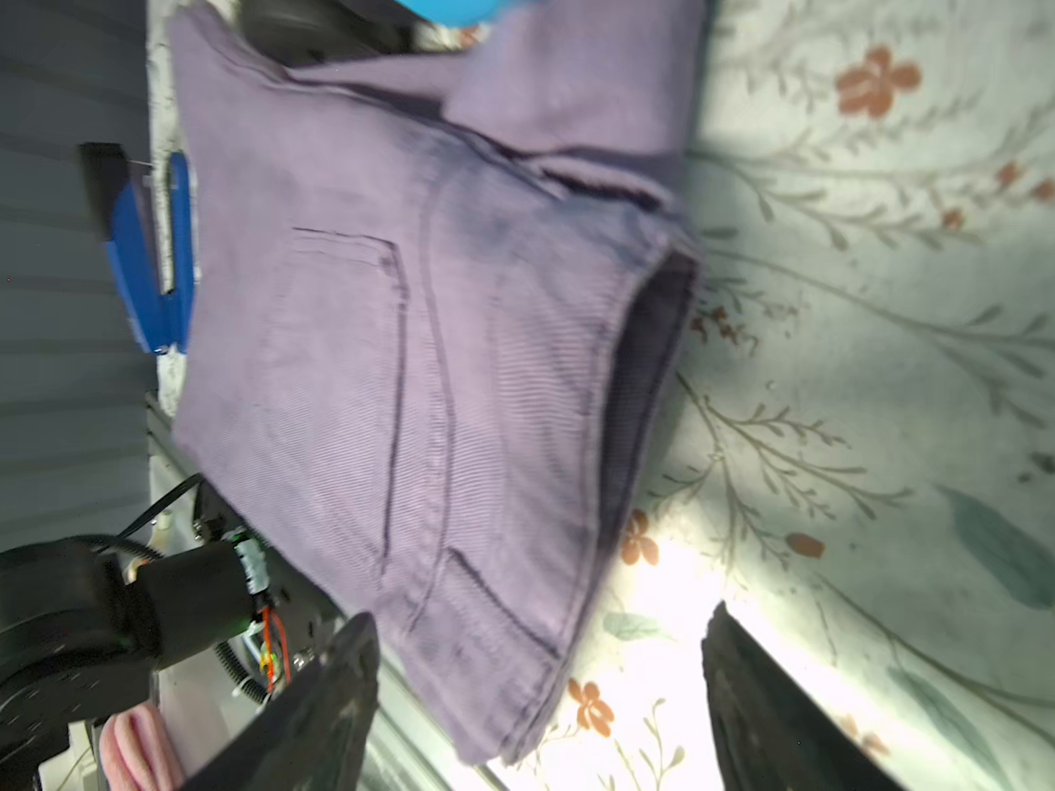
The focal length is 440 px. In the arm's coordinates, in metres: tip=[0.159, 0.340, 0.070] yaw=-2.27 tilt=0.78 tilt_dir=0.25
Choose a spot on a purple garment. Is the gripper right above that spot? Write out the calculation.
Purple garment: pixel (445, 294)
Going straight down, the gripper lands at: (650, 553)
Offset right in the picture: about -0.036 m
Offset up in the picture: about 0.072 m
Picture right, in the arm's axes = (cos(yaw), sin(yaw)) = (cos(-2.27), sin(-2.27)) = (-0.644, -0.765)
Picture up, in the arm's axes = (-sin(yaw), cos(yaw)) = (0.765, -0.644)
Move = offset right * picture right + offset up * picture up = -0.036 * (-0.644, -0.765) + 0.072 * (0.765, -0.644) = (0.078, -0.019) m
New position = tip + move = (0.159, 0.340) + (0.078, -0.019) = (0.237, 0.321) m
Distance to move = sqrt(0.078^2 + (-0.019)^2) = 0.080 m
Lined up (within 0.02 m)? 0.080 >= 0.02, so no
